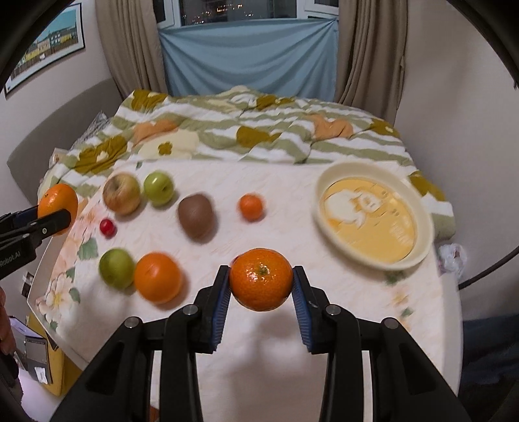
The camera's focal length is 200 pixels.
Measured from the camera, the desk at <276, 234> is 26.0 centimeters away.
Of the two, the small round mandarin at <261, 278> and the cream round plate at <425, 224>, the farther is the cream round plate.
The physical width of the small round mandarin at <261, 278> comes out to 3.4 centimeters.
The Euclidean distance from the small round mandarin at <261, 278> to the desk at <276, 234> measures 16.4 centimeters.
